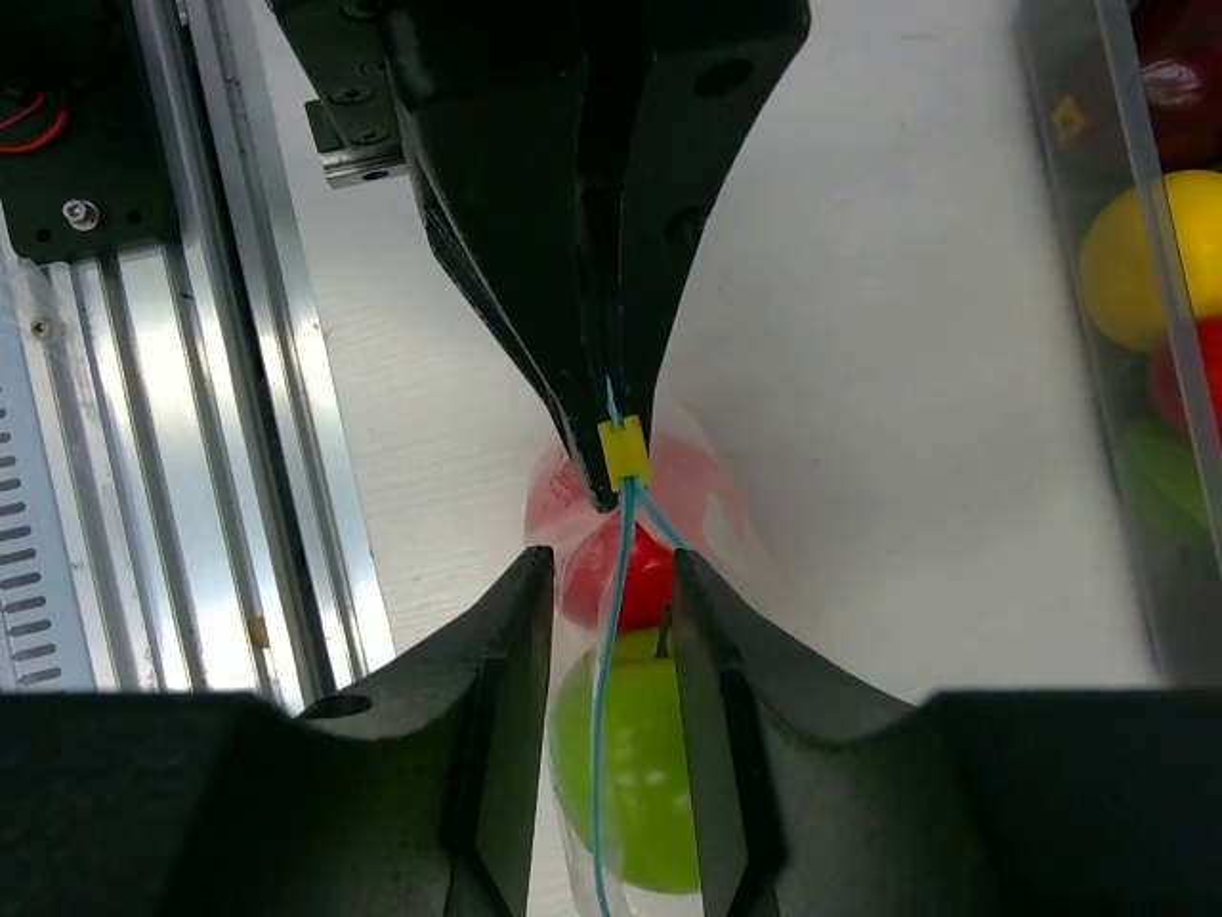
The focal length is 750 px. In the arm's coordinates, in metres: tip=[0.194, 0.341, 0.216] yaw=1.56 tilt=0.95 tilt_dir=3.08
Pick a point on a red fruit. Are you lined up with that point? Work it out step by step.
Red fruit: at (646, 600)
Where the gripper would land if lowered straight down: (587, 542)
Gap right in the picture ≈ 0.017 m
Gap up in the picture ≈ -0.018 m
Picture right, in the arm's axes = (cos(yaw), sin(yaw)) = (cos(1.56), sin(1.56)) = (0.011, 1.000)
Picture up, in the arm's axes = (-sin(yaw), cos(yaw)) = (-1.000, 0.011)
Move = gap right * picture right + gap up * picture up = 0.017 * (0.011, 1.000) + (-0.018) * (-1.000, 0.011) = (0.018, 0.017) m
New position = tip + move = (0.194, 0.341) + (0.018, 0.017) = (0.212, 0.358) m
Distance to move = sqrt(0.018^2 + 0.017^2) = 0.025 m
Lined up (within 0.02 m)? 0.025 >= 0.02, so no
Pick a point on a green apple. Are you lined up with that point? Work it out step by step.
Green apple: at (642, 740)
Where the gripper would land if lowered straight down: (587, 542)
Gap right in the picture ≈ 0.013 m
Gap up in the picture ≈ -0.054 m
Picture right, in the arm's axes = (cos(yaw), sin(yaw)) = (cos(1.56), sin(1.56)) = (0.011, 1.000)
Picture up, in the arm's axes = (-sin(yaw), cos(yaw)) = (-1.000, 0.011)
Move = gap right * picture right + gap up * picture up = 0.013 * (0.011, 1.000) + (-0.054) * (-1.000, 0.011) = (0.054, 0.012) m
New position = tip + move = (0.194, 0.341) + (0.054, 0.012) = (0.248, 0.353) m
Distance to move = sqrt(0.054^2 + 0.012^2) = 0.055 m
Lined up (within 0.02 m)? 0.055 >= 0.02, so no
